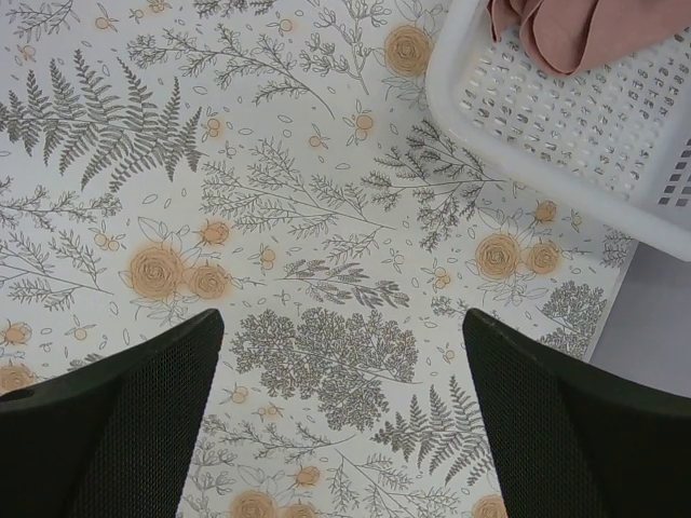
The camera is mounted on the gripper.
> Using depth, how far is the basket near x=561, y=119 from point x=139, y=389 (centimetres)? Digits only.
36.9
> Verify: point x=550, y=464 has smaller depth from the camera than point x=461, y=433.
Yes.
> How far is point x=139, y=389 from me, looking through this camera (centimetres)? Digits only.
9.0
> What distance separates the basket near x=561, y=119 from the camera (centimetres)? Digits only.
34.7
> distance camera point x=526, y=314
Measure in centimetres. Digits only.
36.7
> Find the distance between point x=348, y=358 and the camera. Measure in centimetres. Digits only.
35.6
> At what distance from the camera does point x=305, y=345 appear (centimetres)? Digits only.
35.1
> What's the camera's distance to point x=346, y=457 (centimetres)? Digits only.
36.6
